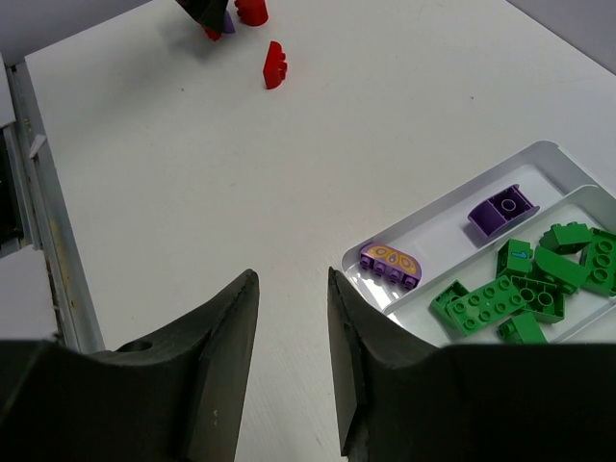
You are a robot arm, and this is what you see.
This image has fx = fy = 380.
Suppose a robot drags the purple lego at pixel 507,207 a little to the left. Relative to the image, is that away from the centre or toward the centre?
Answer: toward the centre
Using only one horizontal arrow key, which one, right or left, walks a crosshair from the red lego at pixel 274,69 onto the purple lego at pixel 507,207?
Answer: right
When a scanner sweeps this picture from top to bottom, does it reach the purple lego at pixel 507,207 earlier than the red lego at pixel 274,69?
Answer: no
